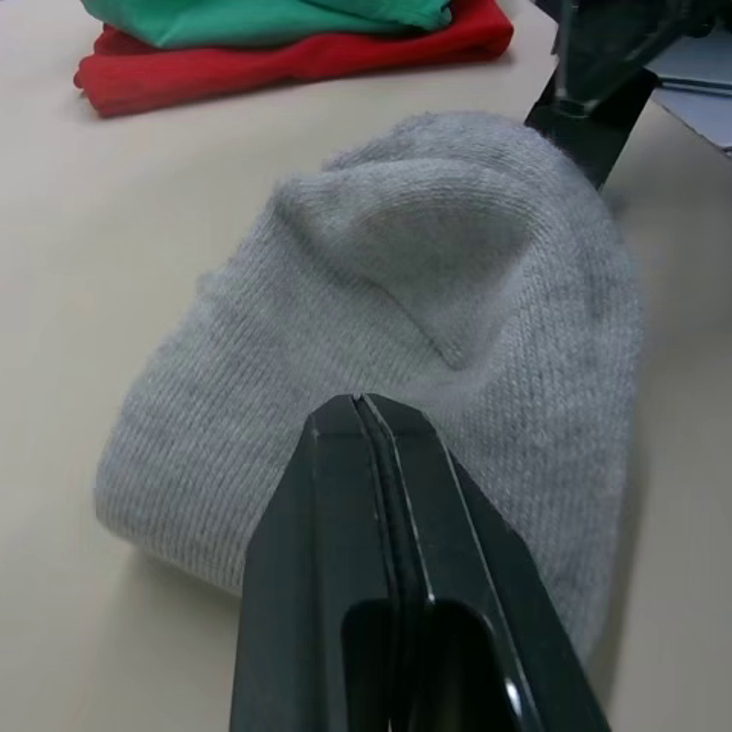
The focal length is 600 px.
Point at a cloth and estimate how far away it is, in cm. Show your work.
Location: (130, 77)
Endpoints: (76, 74), (509, 41)
Apparent size = √((509 - 76)² + (74 - 41)²) = 434 px
Physical size ≈ 22.1 cm
Depth = focal length × physical size / apparent size = 600 × 22.1 / 434 = 30.6 cm
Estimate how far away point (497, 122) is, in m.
0.12
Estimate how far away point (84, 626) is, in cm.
10.7
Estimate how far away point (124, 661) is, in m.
0.10
